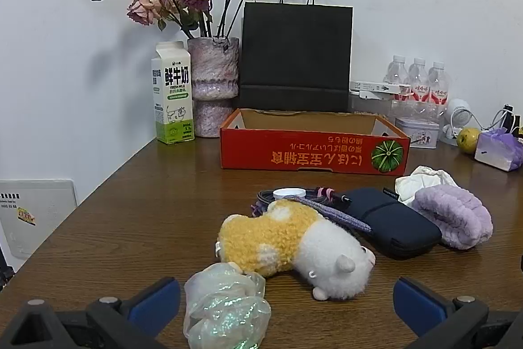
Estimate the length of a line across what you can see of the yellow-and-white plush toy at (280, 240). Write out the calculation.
True span ≈ 13.2 cm
Edge pixels: (225, 220), (369, 274)
Span in pixels = √((369 - 225)² + (274 - 220)²) = 154 px
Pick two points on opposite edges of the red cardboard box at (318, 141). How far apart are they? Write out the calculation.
True span ≈ 32.3 cm
Edge pixels: (220, 137), (408, 146)
Span in pixels = √((408 - 220)² + (146 - 137)²) = 188 px
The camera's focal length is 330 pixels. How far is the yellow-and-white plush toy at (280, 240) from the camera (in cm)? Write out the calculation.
Depth = focal length × true span / span in pixels = 330 × 13.2 / 154 = 28.3 cm
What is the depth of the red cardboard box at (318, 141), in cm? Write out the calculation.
Depth = focal length × true span / span in pixels = 330 × 32.3 / 188 = 56.7 cm
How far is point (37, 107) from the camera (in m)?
0.809
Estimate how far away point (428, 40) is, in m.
0.806
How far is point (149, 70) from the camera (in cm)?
80.6
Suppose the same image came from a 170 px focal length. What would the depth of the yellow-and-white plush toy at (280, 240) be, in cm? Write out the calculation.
Depth = focal length × true span / span in pixels = 170 × 13.2 / 154 = 14.6 cm
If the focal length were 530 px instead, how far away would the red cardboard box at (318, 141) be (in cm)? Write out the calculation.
Depth = focal length × true span / span in pixels = 530 × 32.3 / 188 = 91.1 cm
